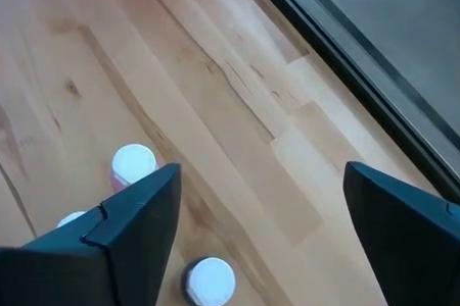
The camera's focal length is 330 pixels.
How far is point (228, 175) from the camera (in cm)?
32.6
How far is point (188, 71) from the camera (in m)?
0.37
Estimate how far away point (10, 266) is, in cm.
3.7
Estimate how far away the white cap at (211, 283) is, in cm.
19.2
